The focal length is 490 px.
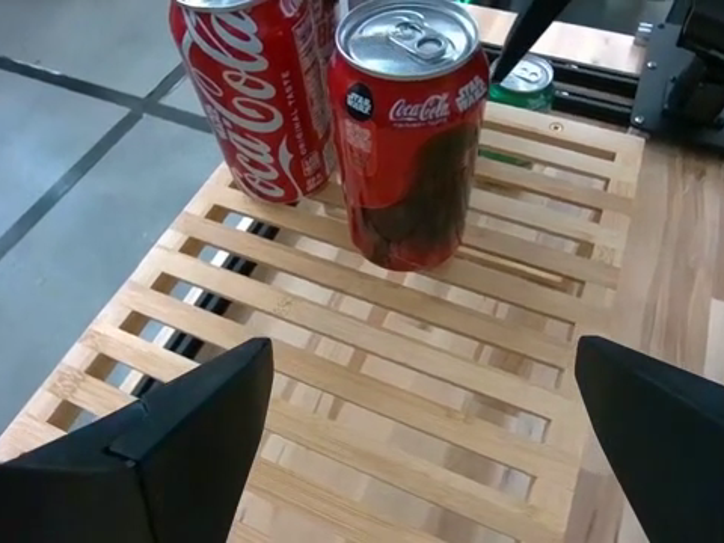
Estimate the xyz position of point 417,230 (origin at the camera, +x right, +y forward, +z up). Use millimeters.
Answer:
(29, 259, 22)

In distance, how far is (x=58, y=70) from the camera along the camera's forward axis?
2.15m

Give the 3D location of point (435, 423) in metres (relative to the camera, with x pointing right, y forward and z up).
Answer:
(0.034, 0.225, -0.070)

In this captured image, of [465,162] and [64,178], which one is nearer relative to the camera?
[465,162]

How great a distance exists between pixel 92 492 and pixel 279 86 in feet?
0.74

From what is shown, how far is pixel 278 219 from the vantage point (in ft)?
1.01

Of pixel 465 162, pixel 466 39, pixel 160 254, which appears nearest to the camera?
pixel 466 39

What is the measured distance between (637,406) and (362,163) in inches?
6.76

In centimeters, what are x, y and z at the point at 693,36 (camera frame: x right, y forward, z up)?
(31.9, 45.3, 22.6)

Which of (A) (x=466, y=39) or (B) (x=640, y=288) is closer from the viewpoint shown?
(A) (x=466, y=39)

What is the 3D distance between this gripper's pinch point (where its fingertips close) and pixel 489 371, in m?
0.14

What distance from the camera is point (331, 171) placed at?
0.32 metres

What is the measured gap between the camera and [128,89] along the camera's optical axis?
203.9 cm

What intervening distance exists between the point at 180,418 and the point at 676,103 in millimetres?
620

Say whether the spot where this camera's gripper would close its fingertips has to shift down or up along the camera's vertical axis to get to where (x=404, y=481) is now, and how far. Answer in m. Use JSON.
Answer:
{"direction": "down", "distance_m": 0.072}

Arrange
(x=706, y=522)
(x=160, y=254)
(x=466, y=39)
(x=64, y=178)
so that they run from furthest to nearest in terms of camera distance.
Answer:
1. (x=64, y=178)
2. (x=160, y=254)
3. (x=466, y=39)
4. (x=706, y=522)

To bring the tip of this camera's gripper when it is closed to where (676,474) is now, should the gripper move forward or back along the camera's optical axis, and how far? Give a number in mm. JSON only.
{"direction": "back", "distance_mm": 35}

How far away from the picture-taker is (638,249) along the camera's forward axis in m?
0.47

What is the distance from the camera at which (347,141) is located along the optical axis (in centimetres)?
22.6

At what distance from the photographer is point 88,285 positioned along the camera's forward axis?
1514 millimetres

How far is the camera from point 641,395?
0.08 m

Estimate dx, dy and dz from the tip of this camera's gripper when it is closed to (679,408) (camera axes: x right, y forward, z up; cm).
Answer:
(3.4, -3.7, -0.1)

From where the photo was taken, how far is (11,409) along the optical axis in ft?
4.31

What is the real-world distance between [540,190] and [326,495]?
215 mm

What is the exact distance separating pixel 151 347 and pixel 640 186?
1.637ft

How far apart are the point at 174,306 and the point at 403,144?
158 mm

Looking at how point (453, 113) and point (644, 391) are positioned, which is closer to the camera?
point (644, 391)
